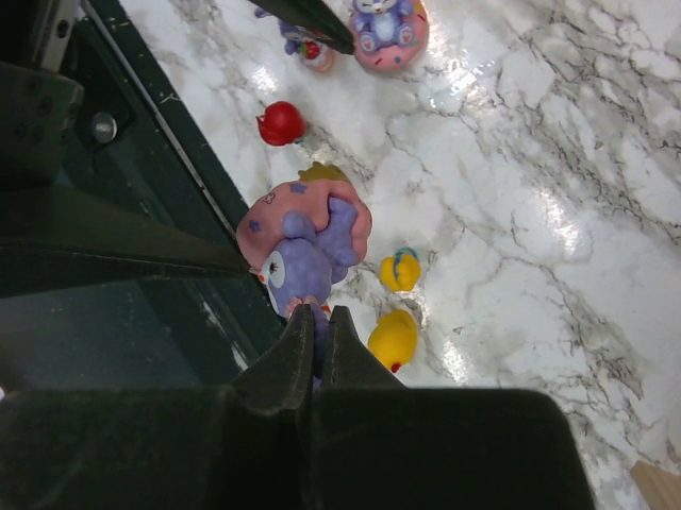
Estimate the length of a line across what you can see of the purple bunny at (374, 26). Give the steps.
True span: about 4.4 cm
Edges: (353, 26), (412, 26)
Apparent span = 412 - 353 = 59 px
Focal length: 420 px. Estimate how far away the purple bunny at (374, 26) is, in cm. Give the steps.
Depth = focal length * true span / apparent span = 420 * 4.4 / 59 = 31.3 cm
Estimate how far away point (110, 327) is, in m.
0.479
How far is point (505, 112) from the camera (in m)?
0.326
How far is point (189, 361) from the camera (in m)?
0.457
